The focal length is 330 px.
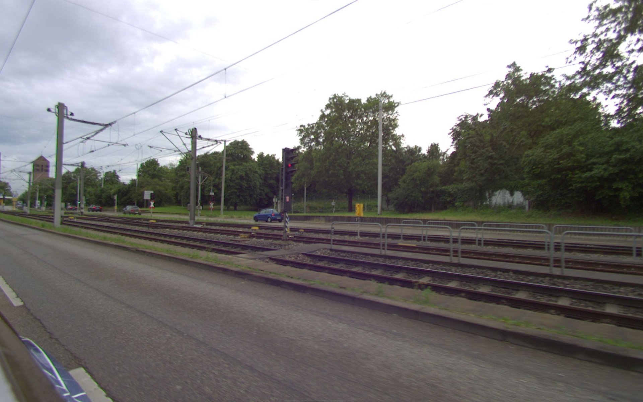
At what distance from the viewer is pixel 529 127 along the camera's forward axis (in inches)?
1252

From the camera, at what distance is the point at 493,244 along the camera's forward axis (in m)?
13.2

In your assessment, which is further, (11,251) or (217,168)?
(217,168)

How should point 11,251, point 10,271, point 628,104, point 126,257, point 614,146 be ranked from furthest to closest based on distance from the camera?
point 628,104
point 614,146
point 11,251
point 126,257
point 10,271

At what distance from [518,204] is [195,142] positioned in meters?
26.2

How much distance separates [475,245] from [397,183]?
80.6 feet

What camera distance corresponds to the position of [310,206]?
71547mm

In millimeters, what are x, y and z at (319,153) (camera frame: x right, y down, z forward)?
(370, -5479, 41064)

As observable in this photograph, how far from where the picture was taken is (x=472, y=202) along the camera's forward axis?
2932 centimetres

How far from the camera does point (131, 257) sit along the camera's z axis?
9.70 m

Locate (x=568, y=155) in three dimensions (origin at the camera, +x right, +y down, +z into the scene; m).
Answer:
(15.62, -2.69, 20.67)

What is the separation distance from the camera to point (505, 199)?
2670cm

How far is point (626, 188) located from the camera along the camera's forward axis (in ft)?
61.5

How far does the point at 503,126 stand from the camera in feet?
92.5

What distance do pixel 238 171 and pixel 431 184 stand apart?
46424 millimetres

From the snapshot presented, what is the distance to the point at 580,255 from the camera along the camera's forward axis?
10.5 m

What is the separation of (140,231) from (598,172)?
92.6 feet

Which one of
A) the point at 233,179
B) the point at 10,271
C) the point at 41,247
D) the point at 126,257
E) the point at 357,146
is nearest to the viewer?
the point at 10,271

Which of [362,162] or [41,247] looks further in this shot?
[362,162]

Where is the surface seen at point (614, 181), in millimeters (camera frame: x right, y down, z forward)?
(17205, -1023, 19275)

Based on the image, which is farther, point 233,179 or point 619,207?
point 233,179

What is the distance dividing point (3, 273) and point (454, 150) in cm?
4593

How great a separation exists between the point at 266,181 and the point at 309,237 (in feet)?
204
